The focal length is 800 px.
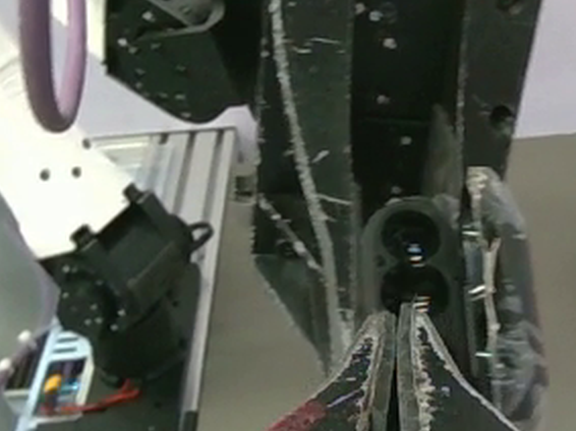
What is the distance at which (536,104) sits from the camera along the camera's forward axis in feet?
2.706

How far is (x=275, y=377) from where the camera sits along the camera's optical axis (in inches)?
24.07

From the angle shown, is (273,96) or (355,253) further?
(273,96)

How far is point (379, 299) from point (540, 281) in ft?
1.606

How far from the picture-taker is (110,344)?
1.911ft

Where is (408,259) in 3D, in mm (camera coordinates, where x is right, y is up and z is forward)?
(30, -11, 196)

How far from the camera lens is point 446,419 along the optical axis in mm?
92

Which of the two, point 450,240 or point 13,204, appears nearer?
point 450,240

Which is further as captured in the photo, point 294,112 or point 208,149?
point 208,149

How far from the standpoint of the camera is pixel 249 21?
321 millimetres

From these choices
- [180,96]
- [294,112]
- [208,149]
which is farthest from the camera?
[208,149]

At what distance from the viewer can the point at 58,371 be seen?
645mm

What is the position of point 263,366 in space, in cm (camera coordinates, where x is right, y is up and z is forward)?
(-1.7, -11.6, 62.2)

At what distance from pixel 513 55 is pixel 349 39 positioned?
0.149 feet

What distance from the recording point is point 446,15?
8.65 inches

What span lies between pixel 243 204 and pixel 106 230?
0.254 m

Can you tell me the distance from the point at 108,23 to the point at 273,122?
0.514ft

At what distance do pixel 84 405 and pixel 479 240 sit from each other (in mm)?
489

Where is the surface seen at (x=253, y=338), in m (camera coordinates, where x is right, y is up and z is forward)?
(-0.025, -0.097, 0.638)

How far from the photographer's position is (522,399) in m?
0.156

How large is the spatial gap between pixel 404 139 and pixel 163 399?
1.368 feet

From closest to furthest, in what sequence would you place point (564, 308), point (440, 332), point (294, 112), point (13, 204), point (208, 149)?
1. point (440, 332)
2. point (294, 112)
3. point (13, 204)
4. point (564, 308)
5. point (208, 149)

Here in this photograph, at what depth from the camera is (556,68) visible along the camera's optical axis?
2.603 ft
